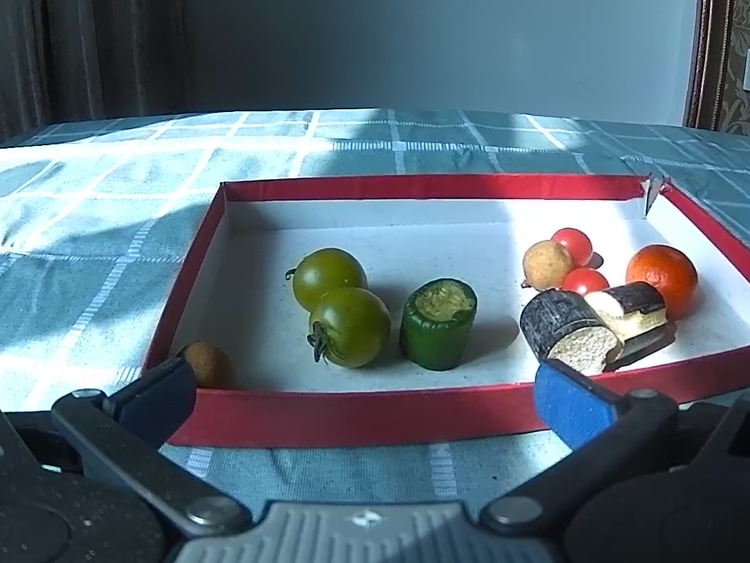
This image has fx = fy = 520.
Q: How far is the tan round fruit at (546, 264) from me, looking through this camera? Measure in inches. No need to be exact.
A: 10 in
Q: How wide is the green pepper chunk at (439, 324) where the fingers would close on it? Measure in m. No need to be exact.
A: 0.03 m
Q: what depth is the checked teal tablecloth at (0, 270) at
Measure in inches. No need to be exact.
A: 11 in
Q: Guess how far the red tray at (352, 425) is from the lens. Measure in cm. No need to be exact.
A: 17 cm
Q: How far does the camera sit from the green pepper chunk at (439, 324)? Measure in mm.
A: 210 mm
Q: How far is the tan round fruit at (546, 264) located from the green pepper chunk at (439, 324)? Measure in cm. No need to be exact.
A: 9 cm
